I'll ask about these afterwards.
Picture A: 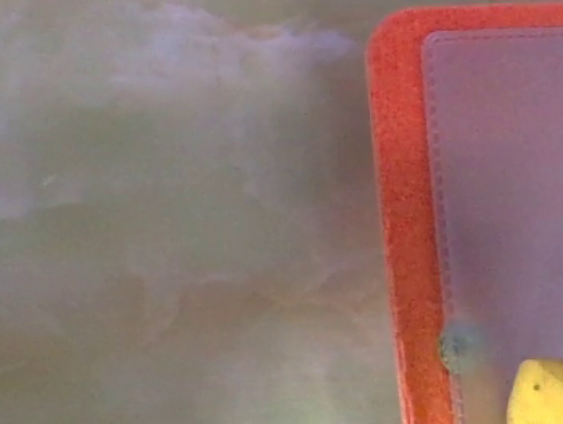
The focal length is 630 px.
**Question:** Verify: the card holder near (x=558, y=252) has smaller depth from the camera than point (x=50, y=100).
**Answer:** No.

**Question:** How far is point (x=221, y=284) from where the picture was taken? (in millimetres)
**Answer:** 105

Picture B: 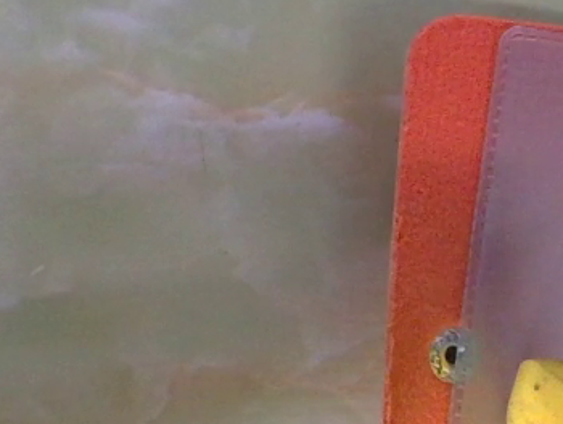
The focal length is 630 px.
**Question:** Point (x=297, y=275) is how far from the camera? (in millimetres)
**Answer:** 109

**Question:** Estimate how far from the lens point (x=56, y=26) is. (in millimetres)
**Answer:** 97

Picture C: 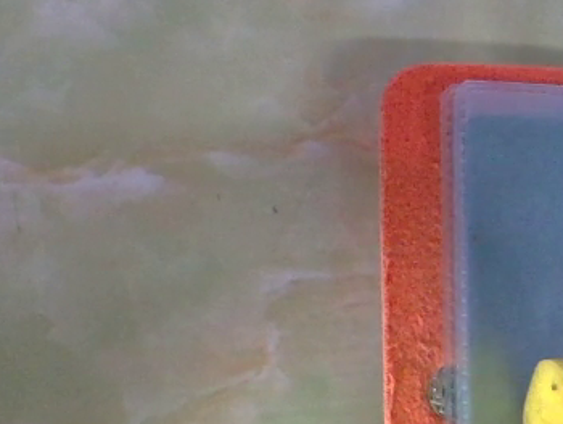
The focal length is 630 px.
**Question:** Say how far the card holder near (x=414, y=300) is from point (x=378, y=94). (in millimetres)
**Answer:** 37

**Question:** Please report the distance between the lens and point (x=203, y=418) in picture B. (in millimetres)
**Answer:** 106

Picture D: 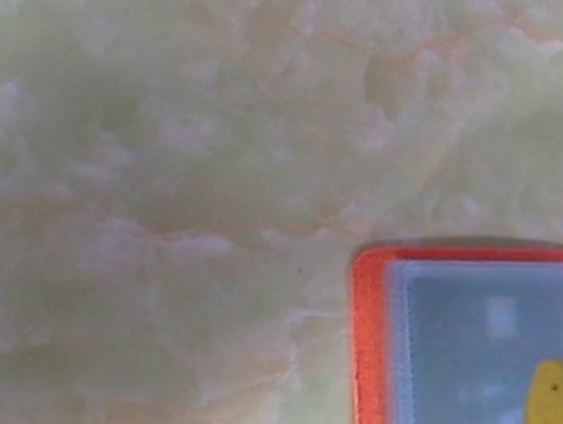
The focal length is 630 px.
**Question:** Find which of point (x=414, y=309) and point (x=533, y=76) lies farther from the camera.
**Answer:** point (x=533, y=76)

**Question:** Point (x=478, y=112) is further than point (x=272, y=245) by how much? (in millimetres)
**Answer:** 27

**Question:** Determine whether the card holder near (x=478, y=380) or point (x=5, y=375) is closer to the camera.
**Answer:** point (x=5, y=375)

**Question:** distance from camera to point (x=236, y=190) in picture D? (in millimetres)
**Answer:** 175

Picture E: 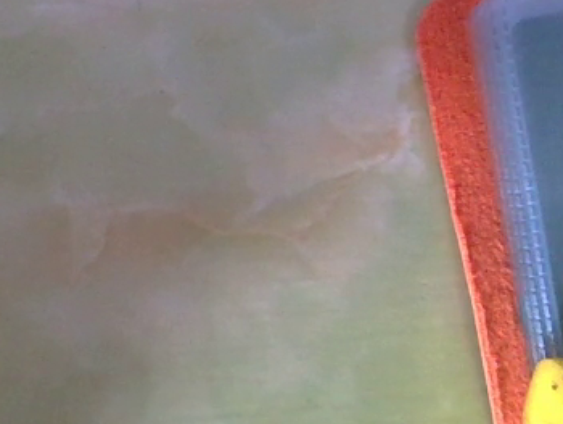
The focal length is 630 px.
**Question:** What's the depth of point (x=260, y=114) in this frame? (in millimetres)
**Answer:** 100

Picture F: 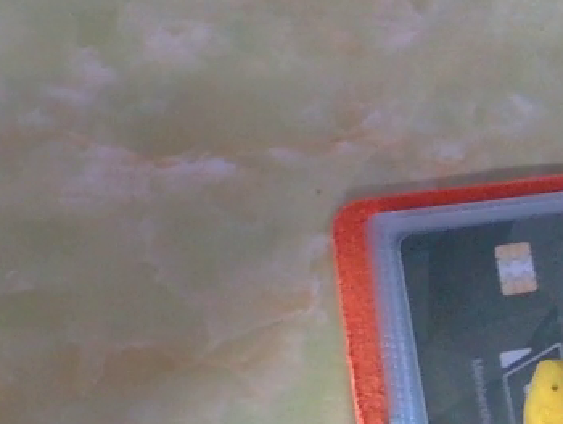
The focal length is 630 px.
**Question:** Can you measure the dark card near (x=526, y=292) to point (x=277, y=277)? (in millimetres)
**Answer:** 56

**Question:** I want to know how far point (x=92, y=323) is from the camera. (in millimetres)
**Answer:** 139

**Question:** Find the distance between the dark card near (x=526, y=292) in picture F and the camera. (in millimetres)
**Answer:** 151

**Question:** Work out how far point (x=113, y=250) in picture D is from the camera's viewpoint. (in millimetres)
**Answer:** 162

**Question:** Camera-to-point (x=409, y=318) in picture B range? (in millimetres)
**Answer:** 111

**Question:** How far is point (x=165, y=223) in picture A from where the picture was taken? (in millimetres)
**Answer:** 102

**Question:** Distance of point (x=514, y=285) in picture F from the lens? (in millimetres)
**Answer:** 150

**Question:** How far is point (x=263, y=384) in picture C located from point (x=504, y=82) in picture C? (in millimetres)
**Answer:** 67

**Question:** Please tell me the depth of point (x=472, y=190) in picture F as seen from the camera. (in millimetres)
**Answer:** 155

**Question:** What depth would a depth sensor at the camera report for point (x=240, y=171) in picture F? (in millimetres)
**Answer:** 148

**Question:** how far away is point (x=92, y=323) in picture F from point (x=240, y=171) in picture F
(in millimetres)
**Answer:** 48

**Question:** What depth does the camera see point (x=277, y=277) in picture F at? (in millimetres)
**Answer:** 149

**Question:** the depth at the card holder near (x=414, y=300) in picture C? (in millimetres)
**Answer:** 114

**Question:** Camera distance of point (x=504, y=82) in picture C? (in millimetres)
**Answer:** 115

